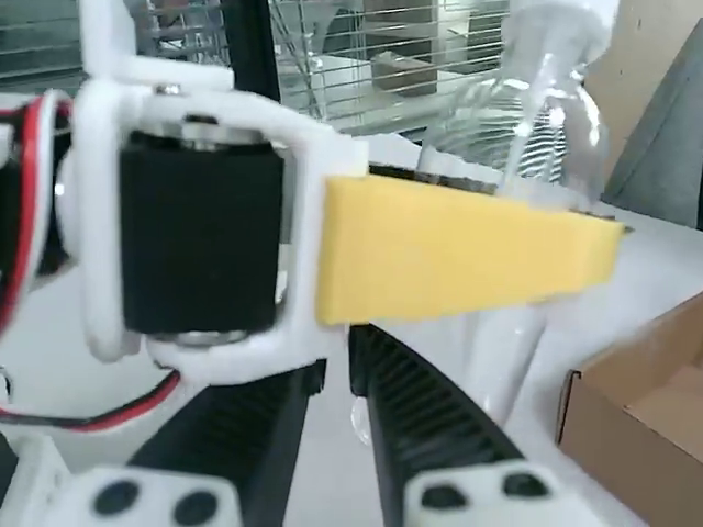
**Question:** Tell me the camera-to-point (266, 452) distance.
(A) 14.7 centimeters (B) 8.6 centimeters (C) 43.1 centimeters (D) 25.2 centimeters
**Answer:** B

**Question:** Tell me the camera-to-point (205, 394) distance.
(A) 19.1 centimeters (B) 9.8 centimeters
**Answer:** B

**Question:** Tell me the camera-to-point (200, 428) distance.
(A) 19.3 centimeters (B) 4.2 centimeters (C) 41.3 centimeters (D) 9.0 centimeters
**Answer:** D

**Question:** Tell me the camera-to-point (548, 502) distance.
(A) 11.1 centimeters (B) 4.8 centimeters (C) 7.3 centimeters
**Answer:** C

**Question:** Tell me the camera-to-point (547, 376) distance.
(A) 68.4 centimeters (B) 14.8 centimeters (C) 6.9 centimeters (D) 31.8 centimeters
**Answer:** D

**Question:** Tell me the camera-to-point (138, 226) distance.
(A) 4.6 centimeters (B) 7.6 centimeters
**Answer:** B

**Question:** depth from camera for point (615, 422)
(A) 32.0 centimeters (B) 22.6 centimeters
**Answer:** B

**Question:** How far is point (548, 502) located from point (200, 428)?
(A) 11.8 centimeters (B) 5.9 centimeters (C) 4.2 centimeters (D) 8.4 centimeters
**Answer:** B

